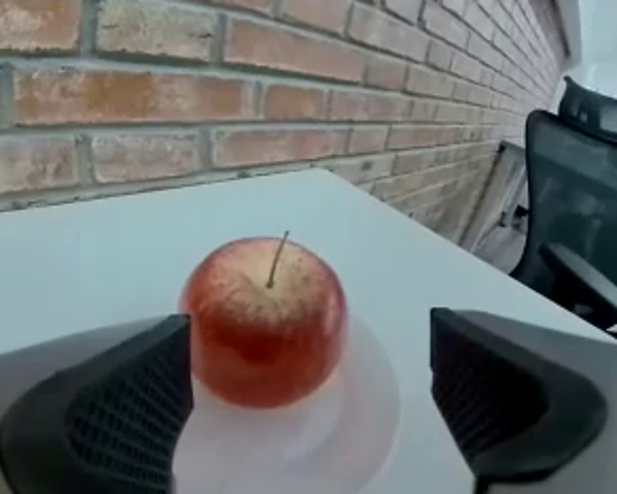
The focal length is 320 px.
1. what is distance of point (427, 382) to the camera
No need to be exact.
about 20 cm
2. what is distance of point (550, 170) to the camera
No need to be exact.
about 72 cm
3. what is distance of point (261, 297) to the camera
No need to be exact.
about 13 cm
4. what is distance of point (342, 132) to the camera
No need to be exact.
about 45 cm
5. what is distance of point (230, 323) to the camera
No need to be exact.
about 13 cm
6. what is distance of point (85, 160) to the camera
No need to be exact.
about 24 cm
